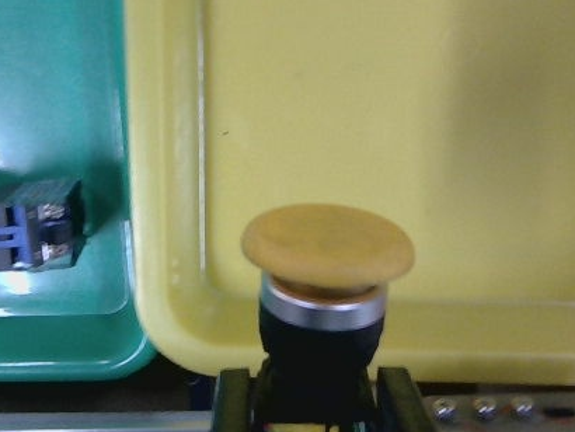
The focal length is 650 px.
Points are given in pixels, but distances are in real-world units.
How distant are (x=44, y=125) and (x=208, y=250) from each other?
0.090 meters

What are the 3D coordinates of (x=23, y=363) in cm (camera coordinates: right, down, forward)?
(-11.6, 6.5, 28.6)

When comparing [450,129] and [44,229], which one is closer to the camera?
[44,229]

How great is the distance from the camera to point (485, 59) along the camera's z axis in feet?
0.879

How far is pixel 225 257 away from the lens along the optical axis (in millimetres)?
294

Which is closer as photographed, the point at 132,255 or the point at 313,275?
the point at 313,275

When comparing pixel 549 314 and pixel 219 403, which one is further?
pixel 549 314

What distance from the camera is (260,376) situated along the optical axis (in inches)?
6.02

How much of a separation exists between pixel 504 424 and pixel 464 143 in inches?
4.39

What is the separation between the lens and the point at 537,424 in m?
0.247

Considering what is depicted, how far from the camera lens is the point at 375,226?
0.518ft

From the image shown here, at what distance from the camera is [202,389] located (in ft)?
0.991

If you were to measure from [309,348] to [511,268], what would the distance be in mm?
179

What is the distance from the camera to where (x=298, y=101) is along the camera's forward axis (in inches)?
10.78

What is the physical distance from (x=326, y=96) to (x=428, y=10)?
54 millimetres

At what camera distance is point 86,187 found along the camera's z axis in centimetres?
28.7

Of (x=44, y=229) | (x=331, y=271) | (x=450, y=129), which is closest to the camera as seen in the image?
(x=331, y=271)

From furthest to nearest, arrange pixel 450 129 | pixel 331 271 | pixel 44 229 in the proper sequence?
pixel 450 129 > pixel 44 229 > pixel 331 271

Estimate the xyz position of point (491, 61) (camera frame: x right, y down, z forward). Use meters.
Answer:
(0.084, -0.064, 0.268)

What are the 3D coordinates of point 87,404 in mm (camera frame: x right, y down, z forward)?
(-88, 83, 291)

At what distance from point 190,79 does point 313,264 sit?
14.3 cm

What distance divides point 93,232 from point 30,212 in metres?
0.042

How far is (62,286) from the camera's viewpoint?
30.1 centimetres
